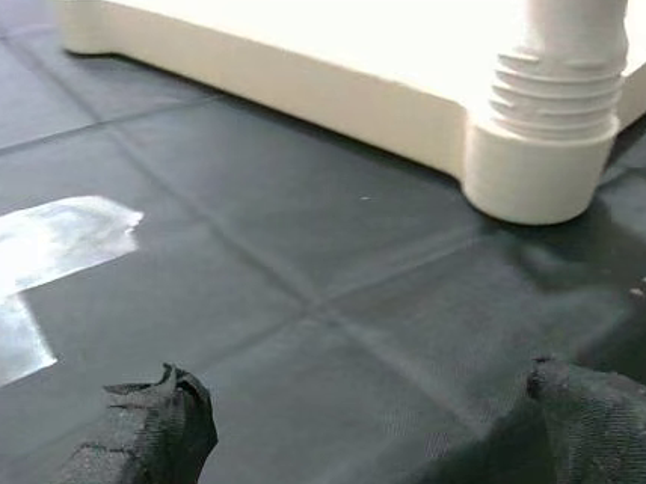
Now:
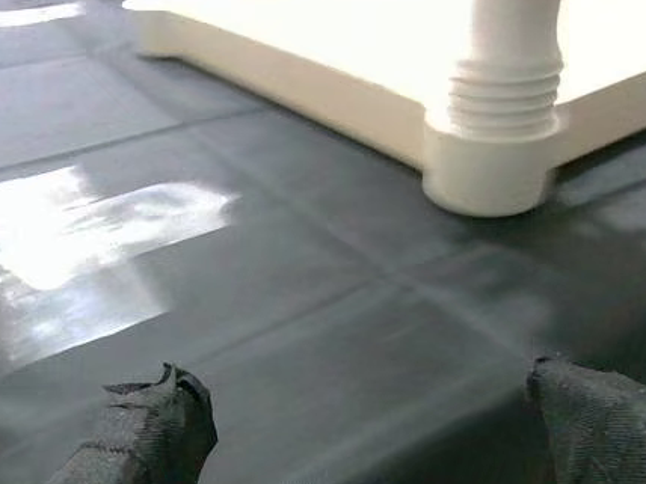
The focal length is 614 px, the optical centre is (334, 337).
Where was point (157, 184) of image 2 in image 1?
[58, 200]
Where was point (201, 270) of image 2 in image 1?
[103, 306]
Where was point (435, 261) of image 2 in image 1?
[367, 289]
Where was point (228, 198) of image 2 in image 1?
[145, 215]
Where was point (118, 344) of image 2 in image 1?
out of view
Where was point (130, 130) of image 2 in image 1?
[36, 133]
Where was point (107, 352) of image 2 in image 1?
out of view
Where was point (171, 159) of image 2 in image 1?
[79, 167]
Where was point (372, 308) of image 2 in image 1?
[294, 350]
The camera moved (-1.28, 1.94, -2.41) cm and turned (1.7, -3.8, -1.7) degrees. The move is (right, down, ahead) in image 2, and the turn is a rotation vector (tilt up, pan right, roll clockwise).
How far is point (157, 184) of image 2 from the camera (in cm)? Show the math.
In image 1: (58, 200)
Lens distortion: small
Without the rotation = (58, 200) rotated by (-1.7, 3.8, 1.7) degrees = (111, 215)
Shift in x = 111 - 157 = -46 px
Pixels from centre = 111 - 334 = -223 px
Depth = (focal length × move right - pixels from centre × move ahead) / shift = (614 × (-1.28) - (-223) × (-2.41)) / (-46) = (-785.92 - 537.43) / (-46) = -1323.35 / (-46) = 28.8 cm
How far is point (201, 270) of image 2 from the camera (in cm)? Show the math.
In image 1: (103, 306)
Lens distortion: small
Without the rotation = (103, 306) rotated by (-1.7, 3.8, 1.7) degrees = (149, 319)
Shift in x = 149 - 201 = -52 px
Pixels from centre = 149 - 334 = -185 px
Depth = (focal length × move right - pixels from centre × move ahead) / shift = (614 × (-1.28) - (-185) × (-2.41)) / (-52) = (-785.92 - 445.85) / (-52) = -1231.77 / (-52) = 23.7 cm
